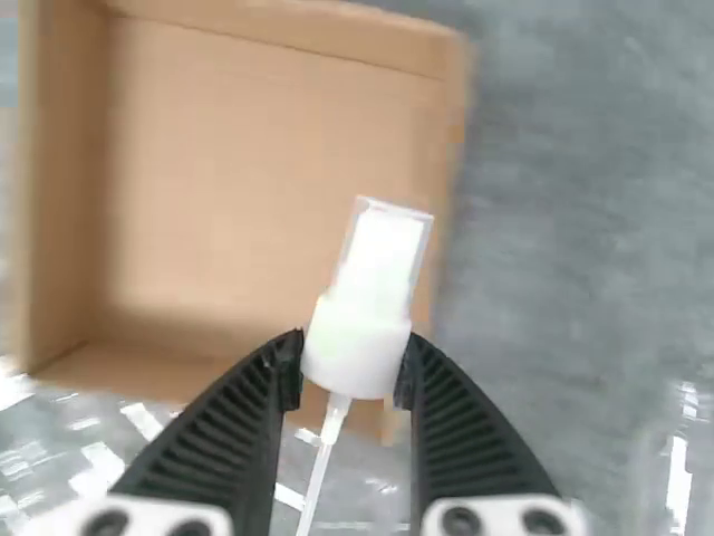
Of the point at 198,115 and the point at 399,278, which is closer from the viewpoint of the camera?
the point at 399,278

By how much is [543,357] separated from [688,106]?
0.440ft

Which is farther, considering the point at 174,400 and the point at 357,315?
the point at 174,400

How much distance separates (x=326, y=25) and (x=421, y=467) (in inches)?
7.39

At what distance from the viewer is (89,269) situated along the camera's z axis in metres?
0.244

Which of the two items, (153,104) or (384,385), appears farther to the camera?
(153,104)

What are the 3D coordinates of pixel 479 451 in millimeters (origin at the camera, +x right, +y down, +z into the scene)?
(21, 33, 92)

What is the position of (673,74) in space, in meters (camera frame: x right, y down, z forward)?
(0.141, -0.090, 0.231)

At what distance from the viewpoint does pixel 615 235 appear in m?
0.237

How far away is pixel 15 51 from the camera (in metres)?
0.238

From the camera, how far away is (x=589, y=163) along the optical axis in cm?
23.3

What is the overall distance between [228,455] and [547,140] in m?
0.202

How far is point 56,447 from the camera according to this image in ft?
0.842

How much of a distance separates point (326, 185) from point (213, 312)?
0.277 ft

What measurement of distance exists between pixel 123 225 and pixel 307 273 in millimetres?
91

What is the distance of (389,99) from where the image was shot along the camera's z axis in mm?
234

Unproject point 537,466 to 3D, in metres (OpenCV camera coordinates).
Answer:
(0.030, 0.034, 0.088)

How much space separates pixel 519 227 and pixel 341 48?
0.115m

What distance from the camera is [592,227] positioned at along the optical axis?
23.7cm

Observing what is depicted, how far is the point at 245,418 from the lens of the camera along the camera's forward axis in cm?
10.0

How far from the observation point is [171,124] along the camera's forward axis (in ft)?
0.782
